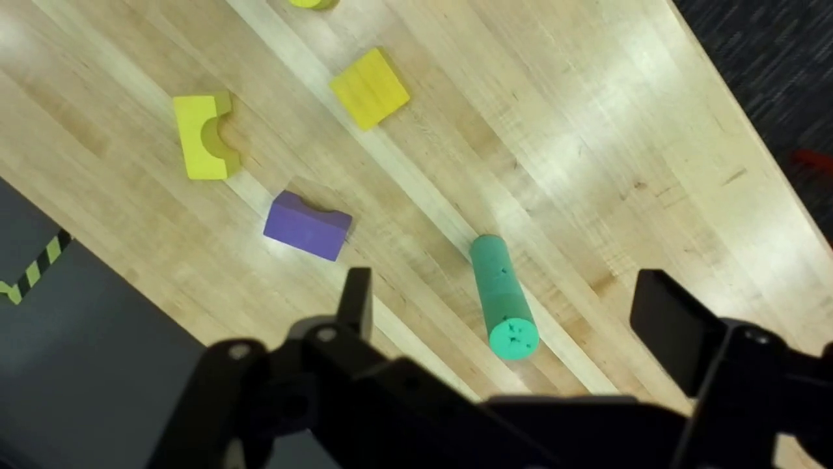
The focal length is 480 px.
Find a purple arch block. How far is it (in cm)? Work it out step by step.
Location: (308, 226)
Edge pixels: (269, 210), (346, 240)
Size in pixels = sqrt((346 - 269)^2 + (240 - 210)^2) = 83 px
Real size ≈ 7.7 cm
Depth = focal length * real size / size in pixels = 480 * 7.7 / 83 = 44.5 cm
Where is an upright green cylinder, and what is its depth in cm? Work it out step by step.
Location: (500, 280)
Edge pixels: (480, 302), (523, 292)
Size in pixels = sqrt((523 - 480)^2 + (302 - 292)^2) = 44 px
Real size ≈ 3.7 cm
Depth = focal length * real size / size in pixels = 480 * 3.7 / 44 = 40.4 cm
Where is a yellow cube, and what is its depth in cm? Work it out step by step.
Location: (370, 89)
Edge pixels: (352, 64), (388, 115)
Size in pixels = sqrt((388 - 352)^2 + (115 - 64)^2) = 62 px
Real size ≈ 5.0 cm
Depth = focal length * real size / size in pixels = 480 * 5.0 / 62 = 38.7 cm
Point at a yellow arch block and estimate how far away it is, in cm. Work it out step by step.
Location: (198, 136)
Edge pixels: (201, 94), (213, 180)
Size in pixels = sqrt((213 - 201)^2 + (180 - 94)^2) = 87 px
Real size ≈ 7.7 cm
Depth = focal length * real size / size in pixels = 480 * 7.7 / 87 = 42.5 cm
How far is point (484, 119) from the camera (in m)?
0.453
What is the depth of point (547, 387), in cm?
57.5
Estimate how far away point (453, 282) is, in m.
0.522
